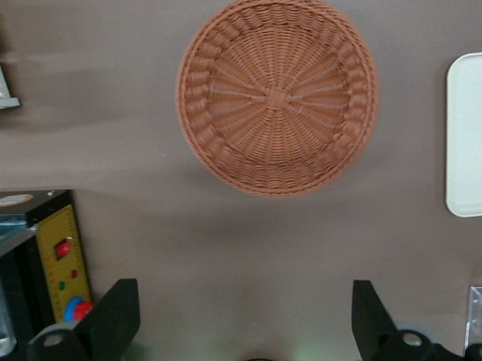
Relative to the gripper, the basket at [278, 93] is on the right.
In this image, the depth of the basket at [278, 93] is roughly 56.6 cm.
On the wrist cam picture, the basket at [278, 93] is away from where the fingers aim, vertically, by 10.1 cm up.
